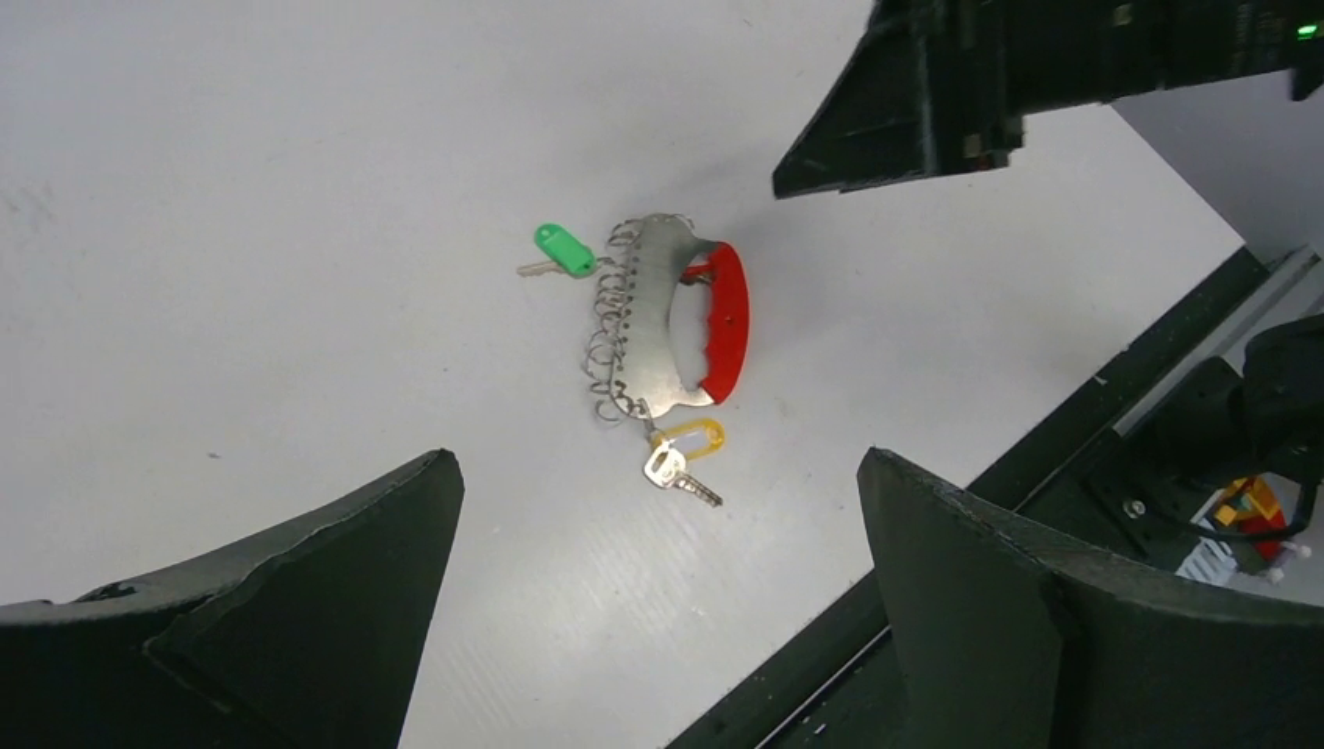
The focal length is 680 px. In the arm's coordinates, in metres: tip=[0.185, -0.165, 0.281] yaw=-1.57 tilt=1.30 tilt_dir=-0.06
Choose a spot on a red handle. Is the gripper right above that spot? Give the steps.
Red handle: pixel (728, 319)
Going straight down, the gripper lands at: (575, 595)
Gap right in the picture: about 0.090 m
Gap up in the picture: about 0.179 m
Picture right, in the arm's axes = (cos(yaw), sin(yaw)) = (cos(-1.57), sin(-1.57)) = (0.001, -1.000)
Picture up, in the arm's axes = (-sin(yaw), cos(yaw)) = (1.000, 0.001)
Move = gap right * picture right + gap up * picture up = 0.090 * (0.001, -1.000) + 0.179 * (1.000, 0.001) = (0.179, -0.090) m
Target = tip + move = (0.185, -0.165) + (0.179, -0.090) = (0.364, -0.255) m
Distance to move = sqrt(0.179^2 + (-0.090)^2) = 0.200 m
Lined up (within 0.02 m)? 0.200 >= 0.02, so no
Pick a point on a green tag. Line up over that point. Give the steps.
Green tag: pixel (553, 241)
Going straight down, the gripper lands at: (575, 595)
Gap right in the picture: about -0.030 m
Gap up in the picture: about 0.225 m
Picture right, in the arm's axes = (cos(yaw), sin(yaw)) = (cos(-1.57), sin(-1.57)) = (0.001, -1.000)
Picture up, in the arm's axes = (-sin(yaw), cos(yaw)) = (1.000, 0.001)
Move = gap right * picture right + gap up * picture up = -0.030 * (0.001, -1.000) + 0.225 * (1.000, 0.001) = (0.225, 0.030) m
Target = tip + move = (0.185, -0.165) + (0.225, 0.030) = (0.410, -0.135) m
Distance to move = sqrt(0.225^2 + 0.030^2) = 0.227 m
Lined up already (within 0.02 m)? 0.227 >= 0.02, so no
